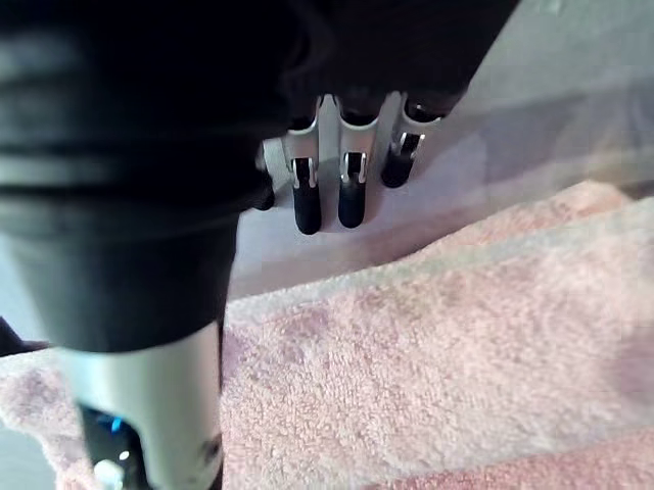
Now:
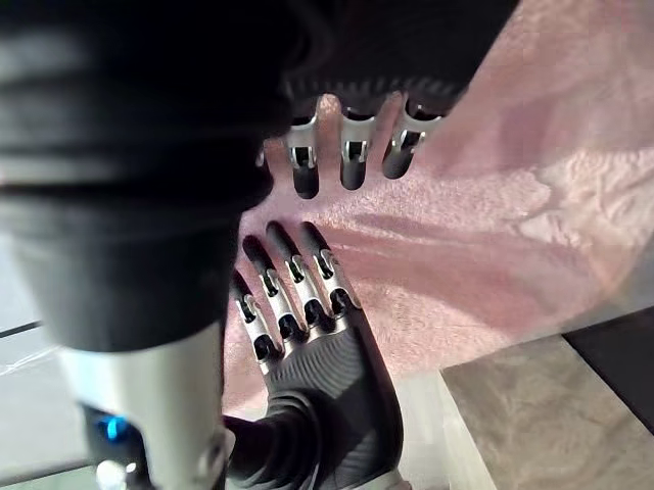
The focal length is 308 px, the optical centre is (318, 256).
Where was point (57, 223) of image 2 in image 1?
on the gripper
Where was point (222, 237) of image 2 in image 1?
on the gripper
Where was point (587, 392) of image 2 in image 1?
out of view
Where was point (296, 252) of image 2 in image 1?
moved
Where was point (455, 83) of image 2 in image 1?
on the gripper
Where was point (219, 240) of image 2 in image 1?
on the gripper
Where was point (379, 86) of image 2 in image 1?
on the gripper
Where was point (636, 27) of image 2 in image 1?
out of view
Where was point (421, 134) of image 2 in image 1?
on the gripper
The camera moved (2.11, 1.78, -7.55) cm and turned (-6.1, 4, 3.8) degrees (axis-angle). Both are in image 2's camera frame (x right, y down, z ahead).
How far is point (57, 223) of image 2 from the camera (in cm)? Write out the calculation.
In image 1: it moves with the camera, so can't triangulate
Estimated depth ≈ 4.7 cm
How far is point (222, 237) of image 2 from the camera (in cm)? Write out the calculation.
In image 1: it moves with the camera, so can't triangulate
Estimated depth ≈ 6.6 cm
